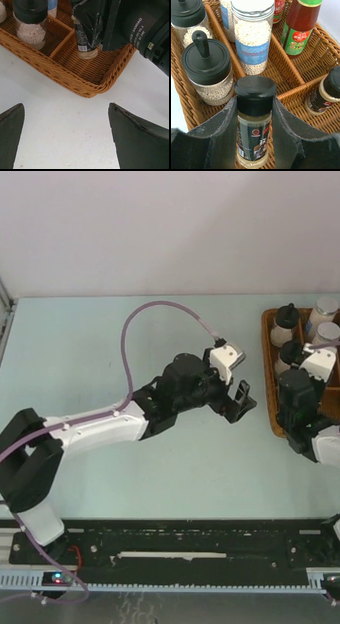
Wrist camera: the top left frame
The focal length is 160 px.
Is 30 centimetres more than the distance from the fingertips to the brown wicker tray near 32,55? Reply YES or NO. YES.
